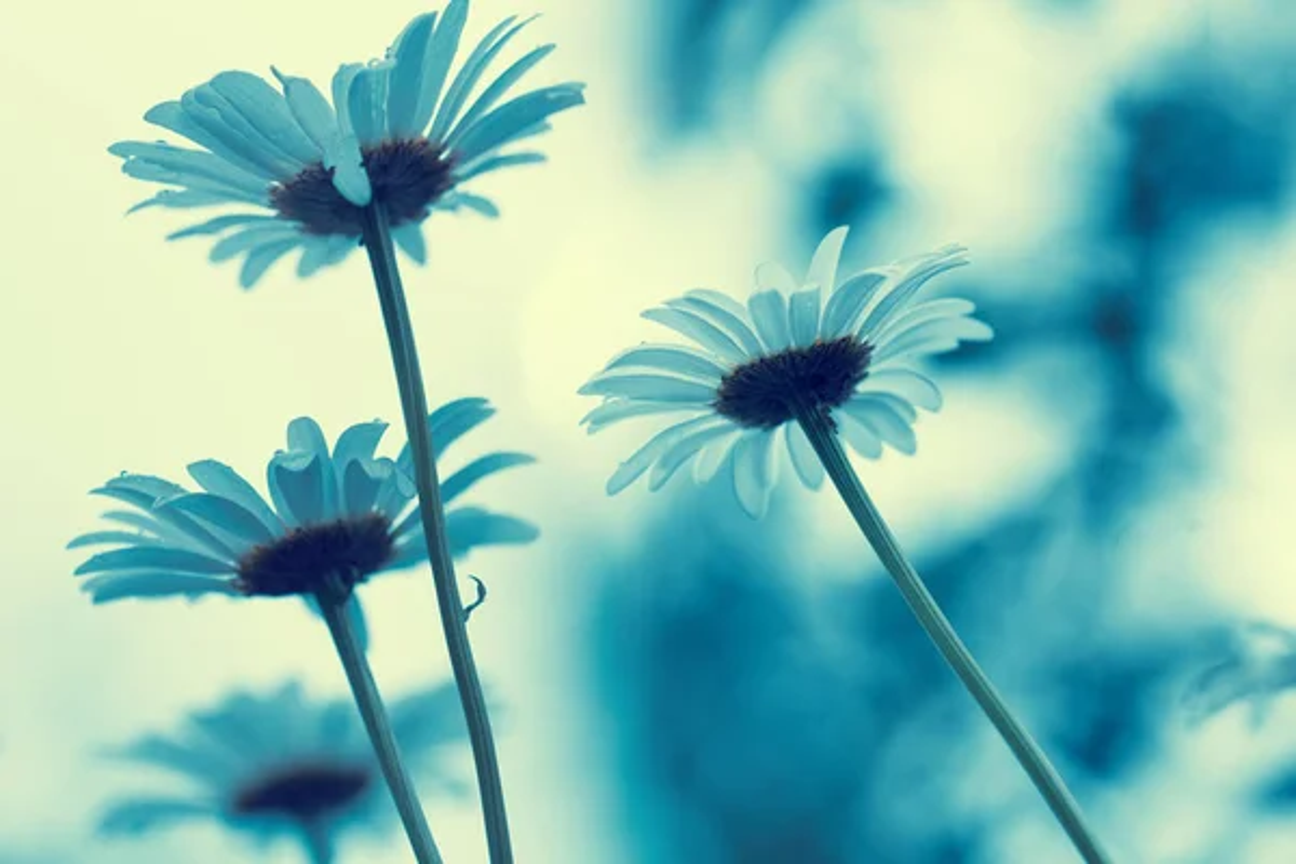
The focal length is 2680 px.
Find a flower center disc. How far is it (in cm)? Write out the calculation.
Position in the image: (387, 178)
Edge pixels: (275, 208), (450, 167)
Size in pixels = sqrt((450 - 275)^2 + (208 - 167)^2) = 180 px
Real size: about 2.0 cm
Depth = focal length * real size / size in pixels = 2680 * 2.0 / 180 = 29.8 cm
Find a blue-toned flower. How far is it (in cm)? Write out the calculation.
Position in the image: (294, 523)
Edge pixels: (70, 545), (532, 459)
Size in pixels = sqrt((532 - 70)^2 + (545 - 459)^2) = 470 px
Real size: about 5.2 cm
Depth = focal length * real size / size in pixels = 2680 * 5.2 / 470 = 29.7 cm
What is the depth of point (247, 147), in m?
0.288
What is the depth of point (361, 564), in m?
0.302
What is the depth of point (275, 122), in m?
0.288
